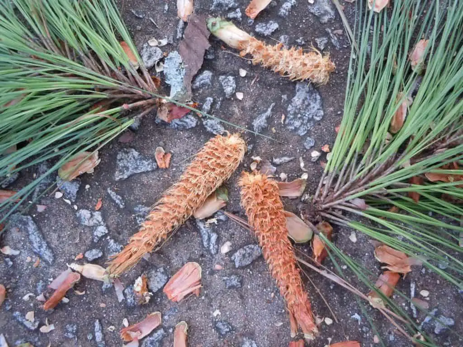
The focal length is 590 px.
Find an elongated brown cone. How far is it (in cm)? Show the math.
Pixel: (277, 247)
Opposite edges: (251, 174), (310, 339)
Size in the image = √((310 - 251)² + (339 - 174)²) = 175 px
Physical size ≈ 9.9 cm
Depth = focal length × physical size / size in the image = 590 × 9.9 / 175 = 33.4 cm
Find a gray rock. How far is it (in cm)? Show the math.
Pixel: (304, 109)
Opposite edges: (297, 134), (310, 83)
Size in the image = √((310 - 297)² + (134 - 83)²) = 53 px
Physical size ≈ 3.3 cm
Depth = focal length × physical size / size in the image = 590 × 3.3 / 53 = 36.7 cm
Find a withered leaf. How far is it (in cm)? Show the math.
Pixel: (193, 47)
Opposite edges: (188, 94), (199, 15)
Size in the image = √((199 - 188)² + (94 - 15)²) = 80 px
Physical size ≈ 4.9 cm
Depth = focal length × physical size / size in the image = 590 × 4.9 / 80 = 36.1 cm
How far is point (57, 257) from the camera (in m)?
0.36
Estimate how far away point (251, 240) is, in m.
0.36
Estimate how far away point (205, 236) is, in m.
0.36
